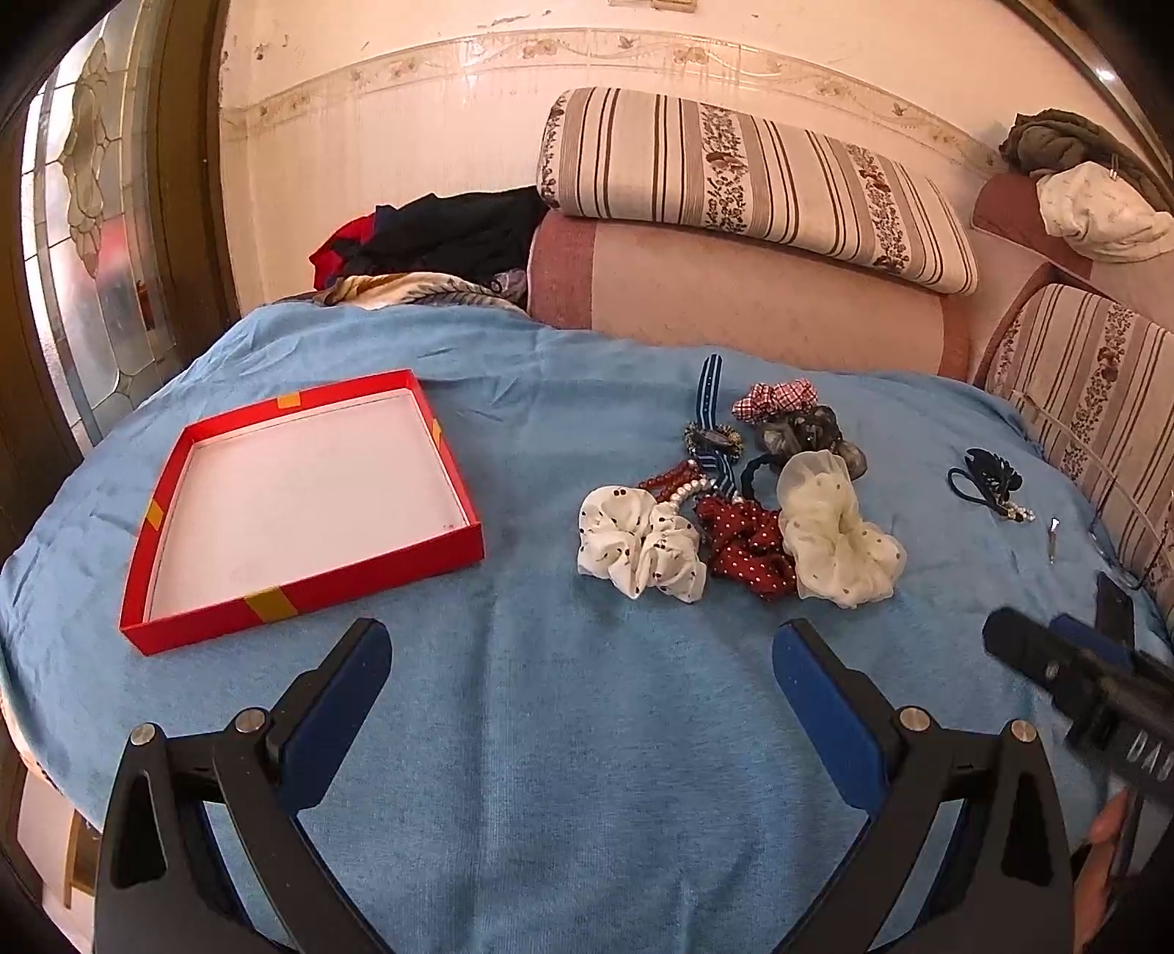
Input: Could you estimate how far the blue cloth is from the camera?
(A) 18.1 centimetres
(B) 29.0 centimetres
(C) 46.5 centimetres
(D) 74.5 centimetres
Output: (A)
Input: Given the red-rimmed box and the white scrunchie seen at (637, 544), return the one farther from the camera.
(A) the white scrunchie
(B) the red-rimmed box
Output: (B)
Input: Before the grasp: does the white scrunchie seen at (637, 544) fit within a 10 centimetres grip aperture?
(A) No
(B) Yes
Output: (B)
